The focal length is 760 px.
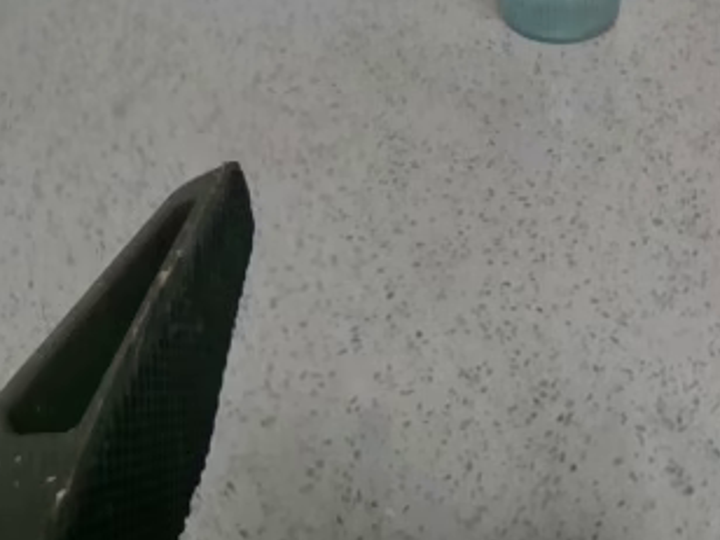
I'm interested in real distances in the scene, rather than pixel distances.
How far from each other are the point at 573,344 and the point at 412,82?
19.2cm

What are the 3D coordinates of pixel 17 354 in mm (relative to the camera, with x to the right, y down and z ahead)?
(-139, 34, 338)

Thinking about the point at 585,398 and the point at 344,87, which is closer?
the point at 585,398

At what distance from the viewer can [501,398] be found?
285 millimetres

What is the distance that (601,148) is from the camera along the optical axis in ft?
1.189

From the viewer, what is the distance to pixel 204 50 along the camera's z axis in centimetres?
47.1

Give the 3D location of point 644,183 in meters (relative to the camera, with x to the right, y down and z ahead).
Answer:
(0.135, -0.041, 0.342)

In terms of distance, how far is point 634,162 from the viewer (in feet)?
1.153

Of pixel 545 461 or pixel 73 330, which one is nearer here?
pixel 73 330

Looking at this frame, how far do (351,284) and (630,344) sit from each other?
0.393 ft

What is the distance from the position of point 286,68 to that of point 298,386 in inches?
8.53

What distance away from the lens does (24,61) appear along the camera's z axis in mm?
490

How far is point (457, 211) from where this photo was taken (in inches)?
13.80

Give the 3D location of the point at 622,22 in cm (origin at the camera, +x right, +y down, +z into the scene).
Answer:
(15.8, -14.9, 42.8)

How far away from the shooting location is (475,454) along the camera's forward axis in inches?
10.73

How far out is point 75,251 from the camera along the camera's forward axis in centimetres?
37.3

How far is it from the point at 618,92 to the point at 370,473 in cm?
24.2

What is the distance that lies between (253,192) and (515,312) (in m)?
0.146

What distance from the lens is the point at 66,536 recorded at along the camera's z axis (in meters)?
0.072

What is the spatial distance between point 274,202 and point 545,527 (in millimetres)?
198

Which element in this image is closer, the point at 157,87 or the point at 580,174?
the point at 580,174

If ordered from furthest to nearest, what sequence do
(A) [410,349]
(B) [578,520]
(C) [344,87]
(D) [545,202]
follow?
(C) [344,87] → (D) [545,202] → (A) [410,349] → (B) [578,520]

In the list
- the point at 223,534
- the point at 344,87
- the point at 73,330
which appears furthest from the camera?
the point at 344,87
